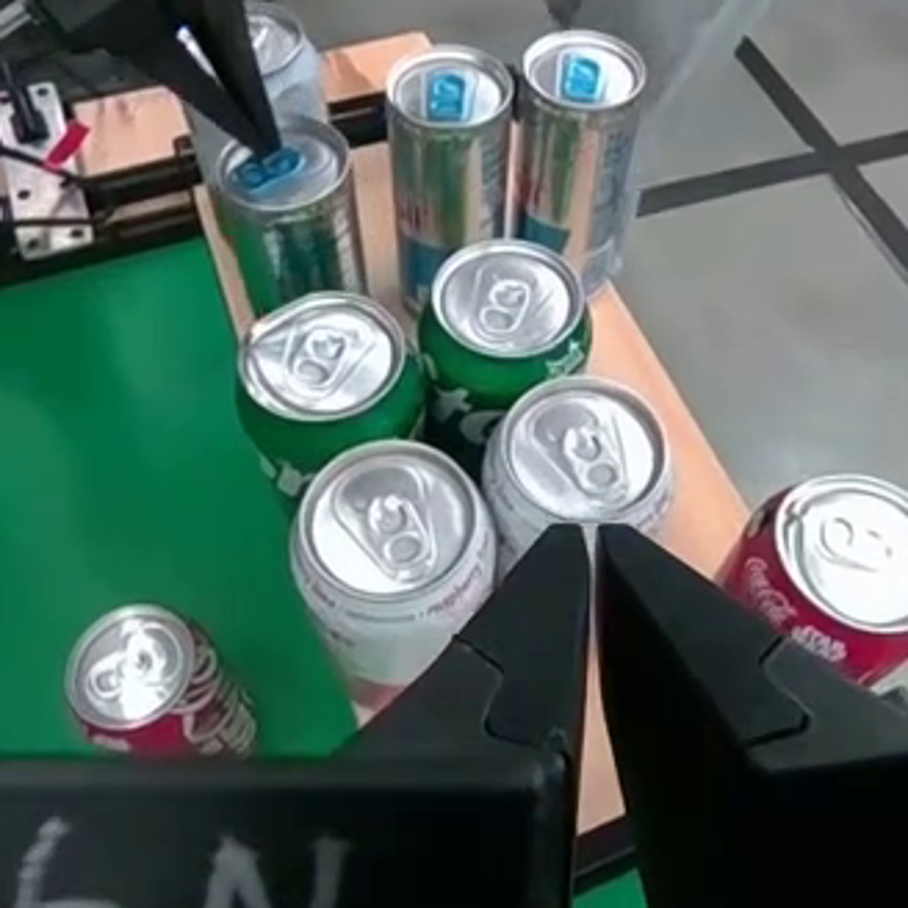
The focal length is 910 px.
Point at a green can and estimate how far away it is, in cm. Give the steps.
Pixel: (505, 336)
Endpoints: (429, 401), (566, 264)
Apparent size = √((566 − 429)² + (401 − 264)²) = 194 px
Actual size ≈ 7.1 cm
Depth = focal length × actual size ÷ apparent size = 910 × 7.1 ÷ 194 = 33.3 cm
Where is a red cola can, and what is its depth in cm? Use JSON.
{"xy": [842, 563], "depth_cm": 27.1}
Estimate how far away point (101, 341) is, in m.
0.625
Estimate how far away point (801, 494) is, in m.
0.282
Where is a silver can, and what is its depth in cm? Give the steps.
Pixel: (449, 89)
Endpoints: (394, 178), (505, 178)
Apparent size = 505 − 394 = 111 px
Actual size ≈ 4.7 cm
Depth = focal length × actual size ÷ apparent size = 910 × 4.7 ÷ 111 = 38.5 cm
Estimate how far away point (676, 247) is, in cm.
182.1
